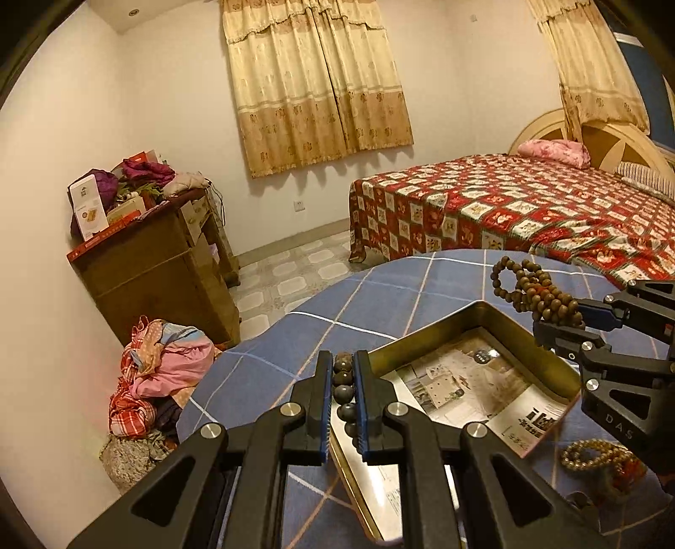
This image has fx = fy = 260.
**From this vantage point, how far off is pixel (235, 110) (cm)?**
That's 157.1 cm.

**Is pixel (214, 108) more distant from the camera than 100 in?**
no

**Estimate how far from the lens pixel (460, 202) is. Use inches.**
Looks like 27.4 in.

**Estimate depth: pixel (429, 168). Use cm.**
It's roughly 130.3 cm from the lens.

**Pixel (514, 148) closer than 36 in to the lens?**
no

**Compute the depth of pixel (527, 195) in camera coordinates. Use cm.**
I'd say 63.4 cm.

